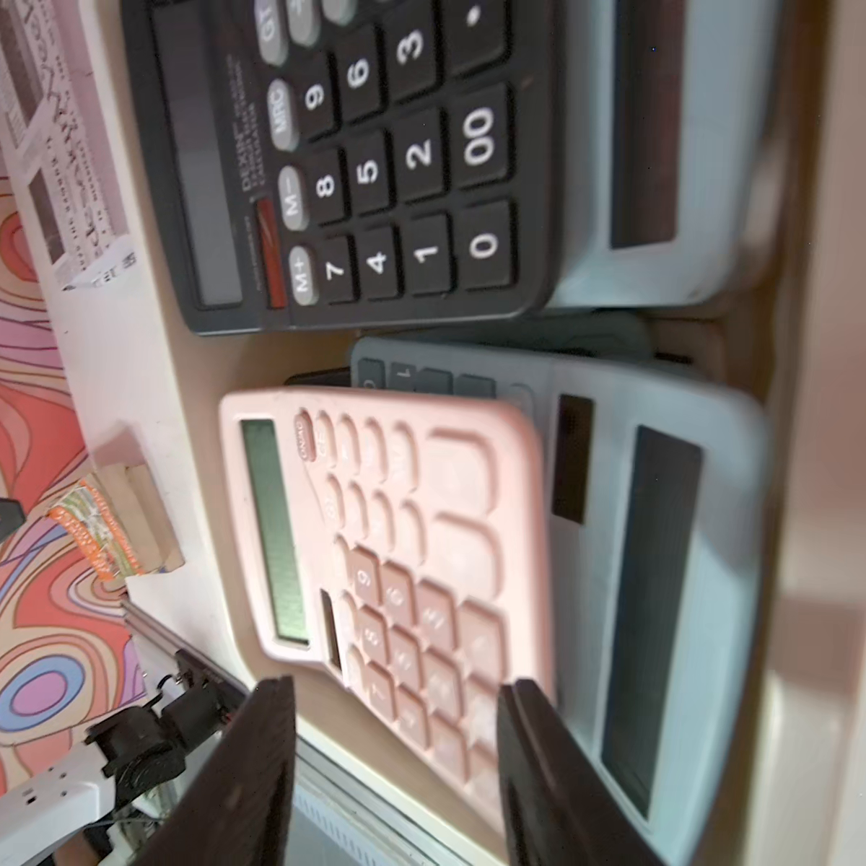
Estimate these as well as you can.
left-right and up-down from the gripper's centerline to the blue-grey calculator at (659, 561): right: 6 centimeters and up: 1 centimeter
the black calculator at (373, 150) in-plane TCP correction: left: 1 centimeter and up: 9 centimeters
the black calculator at (373, 150) forward distance from tips along the gripper's axis: 9 centimeters
distance, fingertips to the pink calculator at (410, 540): 7 centimeters
